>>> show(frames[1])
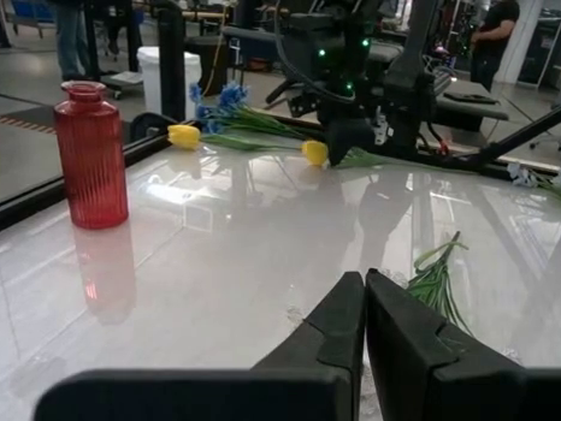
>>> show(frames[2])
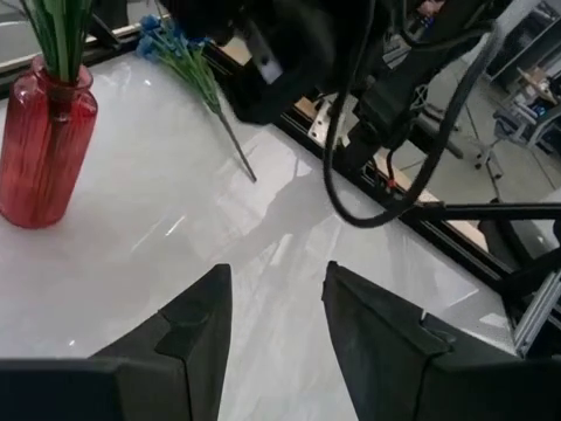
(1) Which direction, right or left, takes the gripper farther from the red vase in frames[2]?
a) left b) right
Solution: b)
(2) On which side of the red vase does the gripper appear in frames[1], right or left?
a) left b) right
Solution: b)
